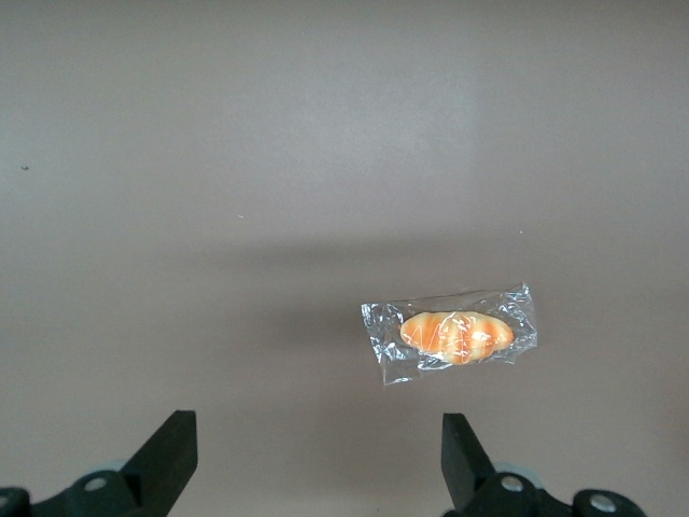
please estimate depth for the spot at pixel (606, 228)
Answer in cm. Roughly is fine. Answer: 49
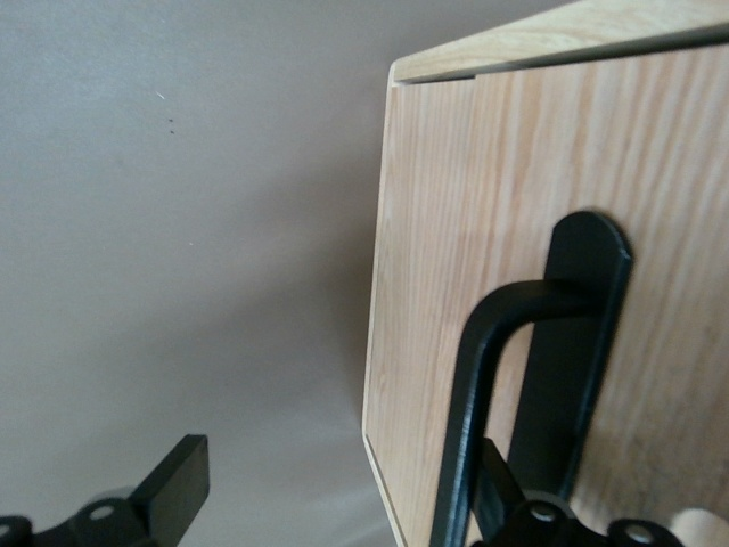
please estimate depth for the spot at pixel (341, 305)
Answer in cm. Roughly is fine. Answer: 38
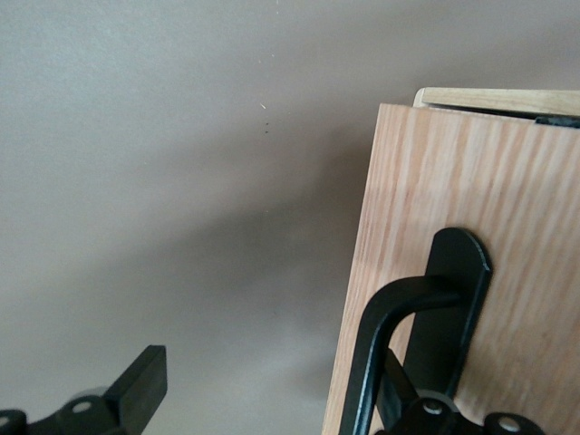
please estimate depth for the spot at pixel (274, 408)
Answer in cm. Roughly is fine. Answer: 47
